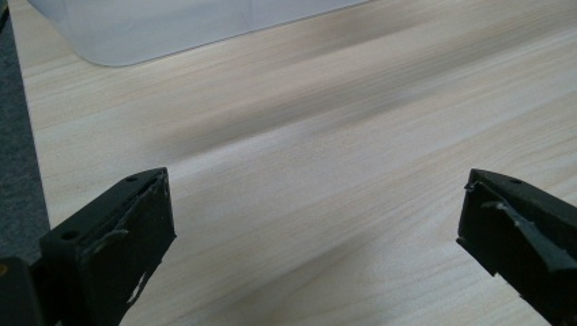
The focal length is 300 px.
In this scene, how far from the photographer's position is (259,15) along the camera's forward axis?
17.0 cm

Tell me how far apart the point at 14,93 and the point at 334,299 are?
41.18 inches

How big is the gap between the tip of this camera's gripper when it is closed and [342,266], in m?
0.043

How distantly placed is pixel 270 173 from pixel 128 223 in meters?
0.077

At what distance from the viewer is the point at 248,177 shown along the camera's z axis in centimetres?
13.9

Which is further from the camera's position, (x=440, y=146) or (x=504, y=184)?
(x=440, y=146)

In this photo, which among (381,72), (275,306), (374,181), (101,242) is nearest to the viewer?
(101,242)

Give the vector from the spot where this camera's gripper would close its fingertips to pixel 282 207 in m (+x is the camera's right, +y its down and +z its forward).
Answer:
(-0.012, 0.013, 0.022)

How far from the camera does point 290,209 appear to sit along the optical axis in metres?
0.135

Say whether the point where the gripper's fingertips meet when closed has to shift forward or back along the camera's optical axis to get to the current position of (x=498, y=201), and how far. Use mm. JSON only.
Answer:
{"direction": "back", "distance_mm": 40}

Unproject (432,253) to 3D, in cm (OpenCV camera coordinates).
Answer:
(6.5, 4.1, 13.3)

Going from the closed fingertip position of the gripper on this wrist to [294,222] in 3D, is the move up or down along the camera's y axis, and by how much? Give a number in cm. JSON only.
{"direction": "down", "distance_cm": 1.9}

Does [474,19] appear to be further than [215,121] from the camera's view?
Yes

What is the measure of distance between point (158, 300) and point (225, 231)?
0.037 metres

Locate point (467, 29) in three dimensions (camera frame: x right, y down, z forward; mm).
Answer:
(109, -82, 179)

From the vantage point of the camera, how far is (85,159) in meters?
0.135

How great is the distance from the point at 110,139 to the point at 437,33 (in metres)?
0.189

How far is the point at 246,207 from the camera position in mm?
134

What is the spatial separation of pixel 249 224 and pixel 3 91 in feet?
3.372

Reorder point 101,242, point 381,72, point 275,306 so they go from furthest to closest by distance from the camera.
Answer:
point 381,72, point 275,306, point 101,242

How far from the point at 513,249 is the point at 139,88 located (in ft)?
0.533

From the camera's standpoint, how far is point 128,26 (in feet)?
0.526

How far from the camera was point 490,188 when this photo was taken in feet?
0.251

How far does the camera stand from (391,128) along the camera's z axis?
0.152 meters

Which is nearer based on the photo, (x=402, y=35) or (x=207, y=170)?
(x=207, y=170)

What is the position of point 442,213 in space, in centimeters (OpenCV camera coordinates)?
(7.3, 2.4, 14.0)

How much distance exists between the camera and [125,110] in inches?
5.70
